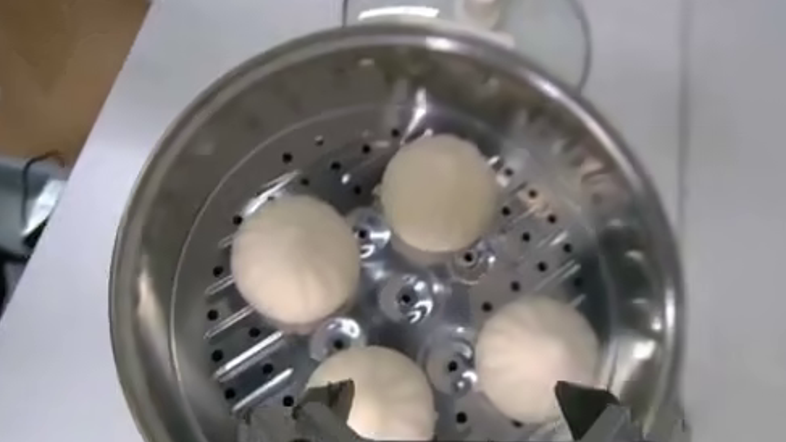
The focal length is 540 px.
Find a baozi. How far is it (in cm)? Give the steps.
Position in the image: (438, 192)
Edge pixels: (403, 146), (474, 241)
Size in the image = √((474 − 403)² + (241 − 146)²) = 119 px
Actual size ≈ 7.6 cm
Distance from the camera = focal length × actual size ÷ size in the image = 540 × 7.6 ÷ 119 = 34.5 cm
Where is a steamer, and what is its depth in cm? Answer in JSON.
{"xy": [154, 276], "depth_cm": 28.7}
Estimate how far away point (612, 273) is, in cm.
35.8
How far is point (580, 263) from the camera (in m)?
0.368
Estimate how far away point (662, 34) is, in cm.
64.2
